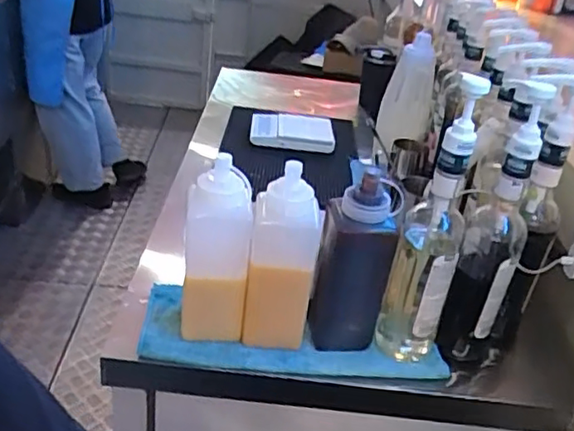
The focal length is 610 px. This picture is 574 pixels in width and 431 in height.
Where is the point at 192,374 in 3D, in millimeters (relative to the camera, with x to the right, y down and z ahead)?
(-117, 196, 754)

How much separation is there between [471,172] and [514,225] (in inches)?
8.55

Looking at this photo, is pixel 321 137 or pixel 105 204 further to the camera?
pixel 105 204

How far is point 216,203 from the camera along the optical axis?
0.69 m

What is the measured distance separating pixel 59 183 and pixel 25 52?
540 millimetres

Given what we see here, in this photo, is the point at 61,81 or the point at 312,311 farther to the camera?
the point at 61,81

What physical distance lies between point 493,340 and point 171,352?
0.44 m

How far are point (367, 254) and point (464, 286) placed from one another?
0.16 meters

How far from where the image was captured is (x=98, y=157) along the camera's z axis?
2.40m

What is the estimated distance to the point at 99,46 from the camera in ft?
8.00

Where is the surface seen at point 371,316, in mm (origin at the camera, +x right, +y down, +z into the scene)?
(105, 125, 759)

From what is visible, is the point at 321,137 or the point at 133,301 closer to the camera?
the point at 321,137

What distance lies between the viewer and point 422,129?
1236 mm

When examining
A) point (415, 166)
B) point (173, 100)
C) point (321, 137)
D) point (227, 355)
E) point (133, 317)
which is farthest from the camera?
point (173, 100)

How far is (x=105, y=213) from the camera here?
7.994 feet

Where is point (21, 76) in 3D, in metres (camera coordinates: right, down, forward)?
(-0.979, -0.513, 2.252)

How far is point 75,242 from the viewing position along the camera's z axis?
2295 mm

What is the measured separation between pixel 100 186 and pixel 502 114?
1928 millimetres

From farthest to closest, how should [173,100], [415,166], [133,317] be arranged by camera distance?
[173,100] > [133,317] > [415,166]

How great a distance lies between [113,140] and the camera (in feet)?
8.15

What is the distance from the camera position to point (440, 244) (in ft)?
2.37

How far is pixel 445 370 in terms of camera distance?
2.522 feet

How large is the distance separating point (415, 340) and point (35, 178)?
2.17 meters
